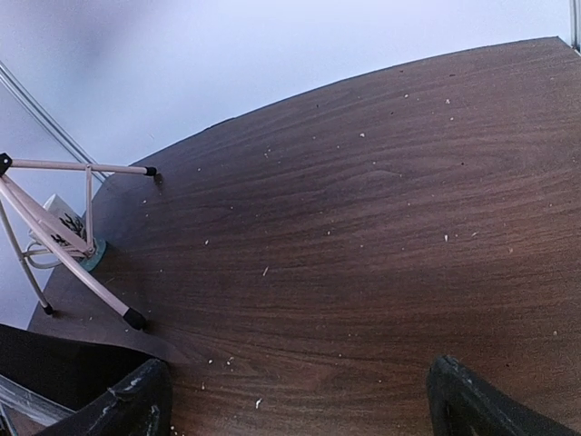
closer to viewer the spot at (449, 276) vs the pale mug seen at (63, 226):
The spot at (449, 276)
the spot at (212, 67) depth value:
0.492 m
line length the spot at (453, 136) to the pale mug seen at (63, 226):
0.555 m
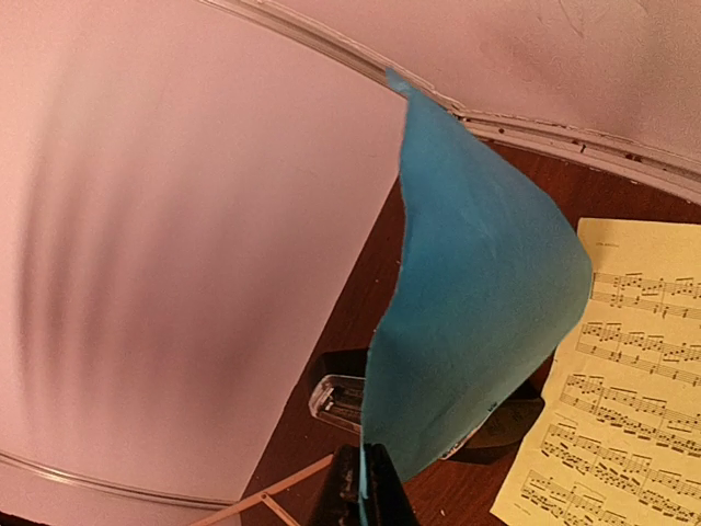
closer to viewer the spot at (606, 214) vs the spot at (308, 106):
The spot at (606, 214)
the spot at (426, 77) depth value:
0.522 m
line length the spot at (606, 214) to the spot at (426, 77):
0.356 m
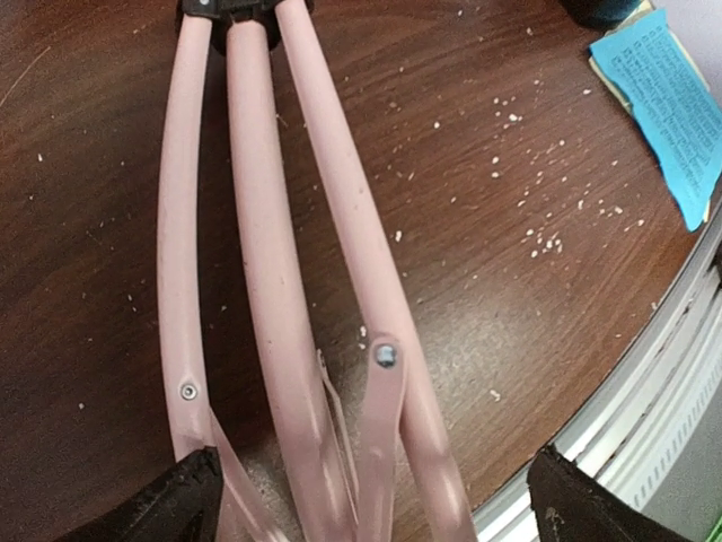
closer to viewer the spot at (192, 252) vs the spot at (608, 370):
The spot at (192, 252)
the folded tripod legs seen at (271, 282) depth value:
0.105 m
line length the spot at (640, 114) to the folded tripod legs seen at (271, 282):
0.357 m
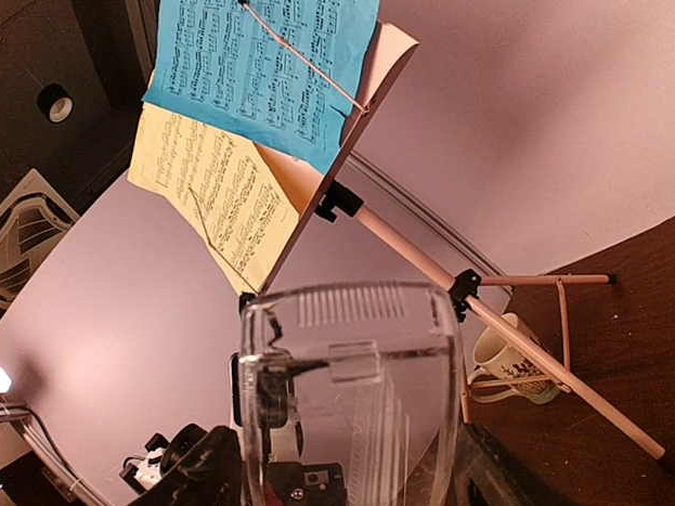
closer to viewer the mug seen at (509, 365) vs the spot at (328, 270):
The mug seen at (509, 365)
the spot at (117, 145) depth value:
2.693 m
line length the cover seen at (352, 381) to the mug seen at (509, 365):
0.475 m
